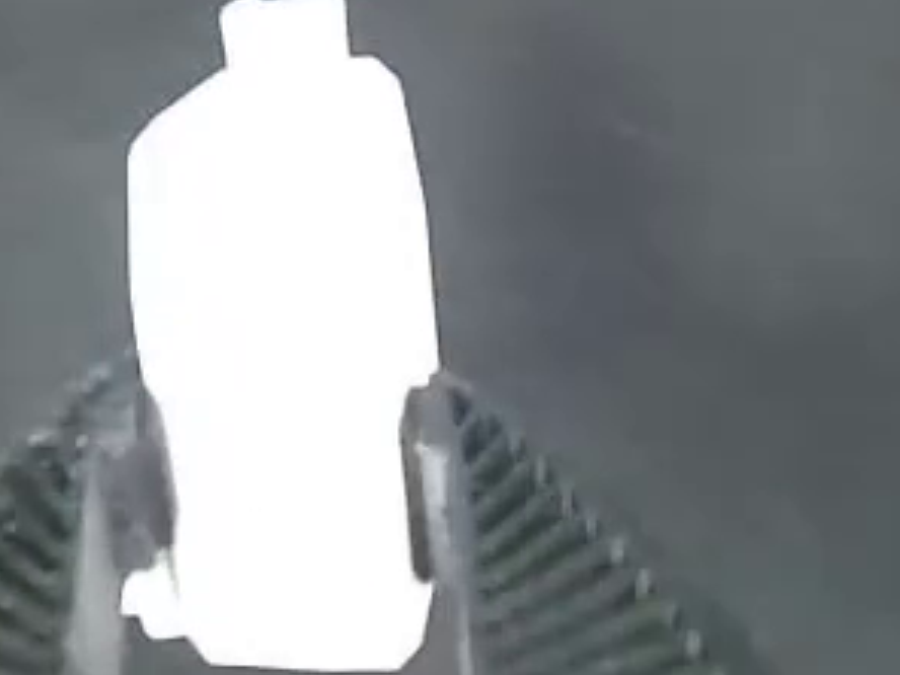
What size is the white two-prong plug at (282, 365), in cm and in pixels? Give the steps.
True span ≈ 6.3 cm
Opposite edges: (282, 1), (282, 667)
Span in the image = 667 - 1 = 666 px
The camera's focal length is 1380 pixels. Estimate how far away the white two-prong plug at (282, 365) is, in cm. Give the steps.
Depth = focal length · true span / span in the image = 1380 · 6.3 / 666 = 13.1 cm
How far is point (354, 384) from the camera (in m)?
0.130
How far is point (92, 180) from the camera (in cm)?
18.7
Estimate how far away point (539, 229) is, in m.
0.195
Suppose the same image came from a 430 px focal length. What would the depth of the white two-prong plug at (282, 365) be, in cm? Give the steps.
Depth = focal length · true span / span in the image = 430 · 6.3 / 666 = 4.1 cm
